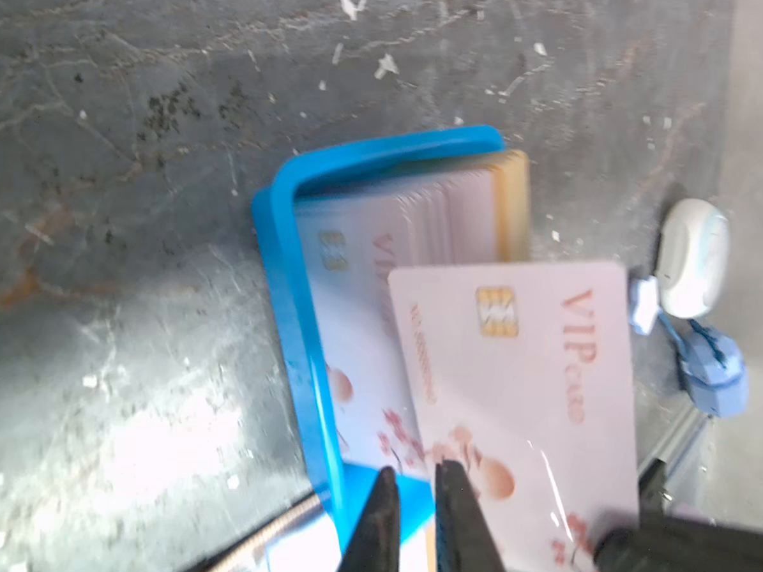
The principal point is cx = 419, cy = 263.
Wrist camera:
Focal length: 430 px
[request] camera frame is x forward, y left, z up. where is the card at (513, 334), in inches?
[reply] (3.7, -0.8, -0.7)
